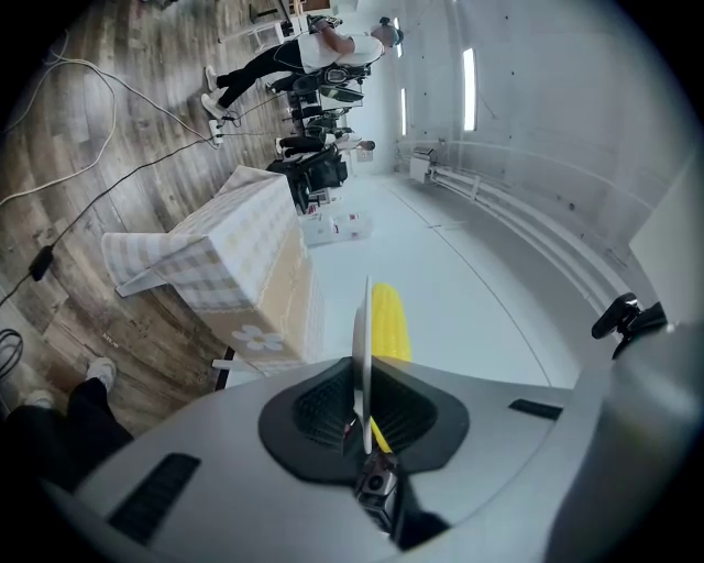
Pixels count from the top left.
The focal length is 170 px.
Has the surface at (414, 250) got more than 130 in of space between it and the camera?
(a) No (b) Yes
a
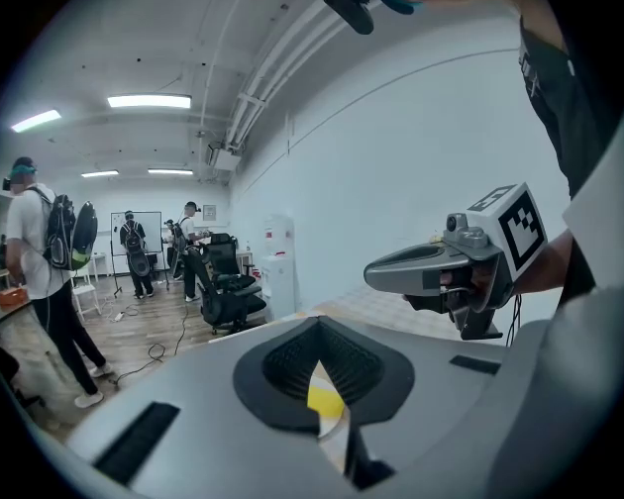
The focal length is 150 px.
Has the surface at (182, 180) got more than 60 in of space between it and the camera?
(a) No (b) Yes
b
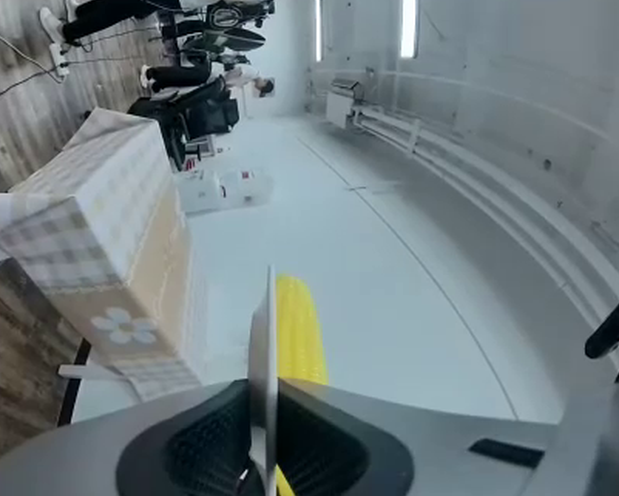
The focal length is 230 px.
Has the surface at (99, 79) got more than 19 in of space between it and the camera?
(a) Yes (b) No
a
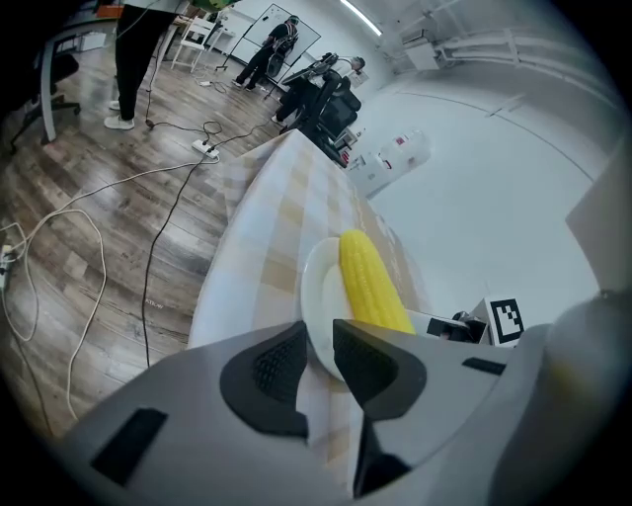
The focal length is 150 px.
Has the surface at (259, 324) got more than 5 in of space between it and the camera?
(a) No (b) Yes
a
